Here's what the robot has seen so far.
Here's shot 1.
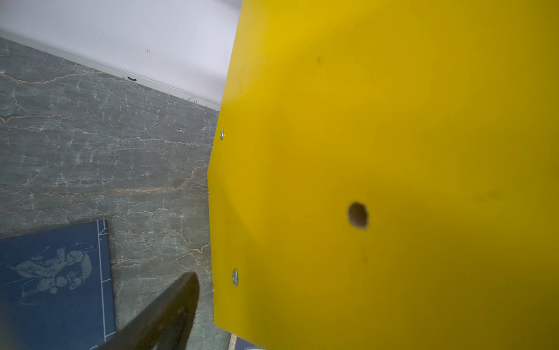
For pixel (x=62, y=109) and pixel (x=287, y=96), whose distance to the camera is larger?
pixel (x=62, y=109)
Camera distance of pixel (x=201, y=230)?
11in
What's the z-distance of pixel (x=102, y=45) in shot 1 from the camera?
13in
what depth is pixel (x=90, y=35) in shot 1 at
13in
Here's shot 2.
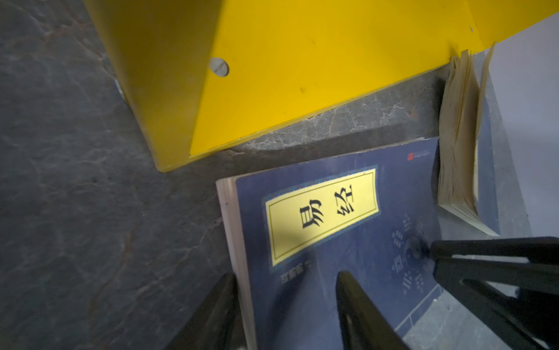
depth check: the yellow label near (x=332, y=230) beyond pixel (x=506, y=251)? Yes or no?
no
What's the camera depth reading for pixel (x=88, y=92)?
3in
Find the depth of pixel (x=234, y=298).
4in
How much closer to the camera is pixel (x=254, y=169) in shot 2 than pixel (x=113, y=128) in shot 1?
7in
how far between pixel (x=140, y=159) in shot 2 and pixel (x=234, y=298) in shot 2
3in
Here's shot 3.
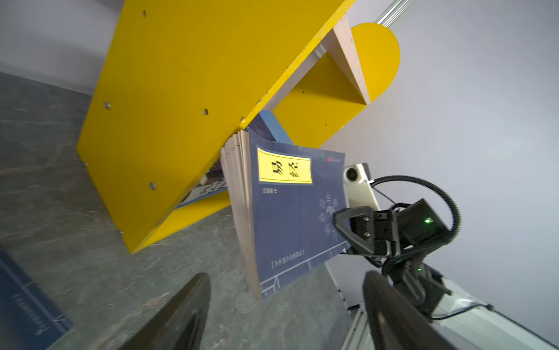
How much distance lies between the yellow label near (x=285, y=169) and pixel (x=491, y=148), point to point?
26in
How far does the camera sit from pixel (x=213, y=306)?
14in
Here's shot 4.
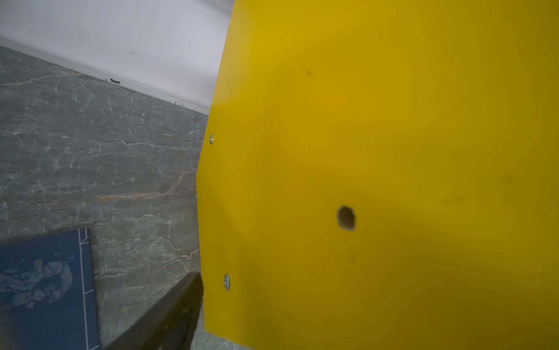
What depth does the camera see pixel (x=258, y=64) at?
4in
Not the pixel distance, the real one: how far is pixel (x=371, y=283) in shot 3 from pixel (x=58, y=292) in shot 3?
14in
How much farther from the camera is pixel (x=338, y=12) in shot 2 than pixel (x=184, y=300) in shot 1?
3in
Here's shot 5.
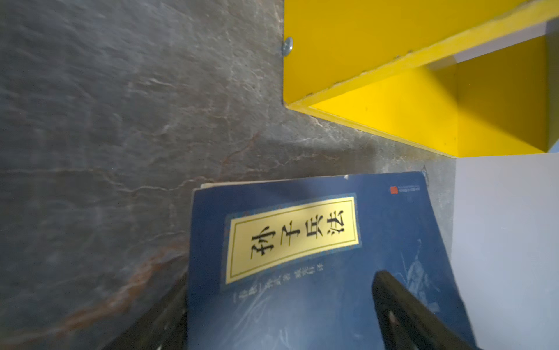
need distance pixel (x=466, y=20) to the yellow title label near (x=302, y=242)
4in
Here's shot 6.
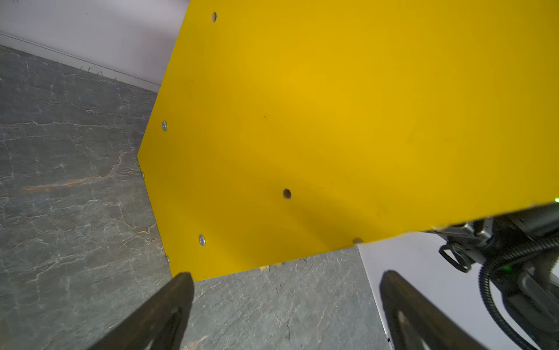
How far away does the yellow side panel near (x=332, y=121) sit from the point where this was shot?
4in
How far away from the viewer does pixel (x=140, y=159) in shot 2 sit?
4in
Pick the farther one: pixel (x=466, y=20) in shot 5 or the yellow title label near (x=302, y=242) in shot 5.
the yellow title label near (x=302, y=242) in shot 5
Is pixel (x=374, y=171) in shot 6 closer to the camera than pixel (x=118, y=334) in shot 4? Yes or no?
yes
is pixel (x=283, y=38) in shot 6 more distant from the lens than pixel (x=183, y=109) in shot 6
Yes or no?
no
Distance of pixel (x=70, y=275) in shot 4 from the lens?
8in
